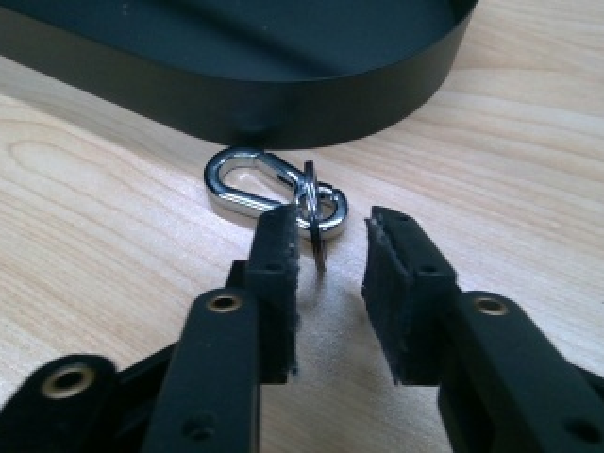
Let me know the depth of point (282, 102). About 4.8 inches.
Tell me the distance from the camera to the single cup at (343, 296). Can't see any single cup.
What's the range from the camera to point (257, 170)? About 5.4 inches.
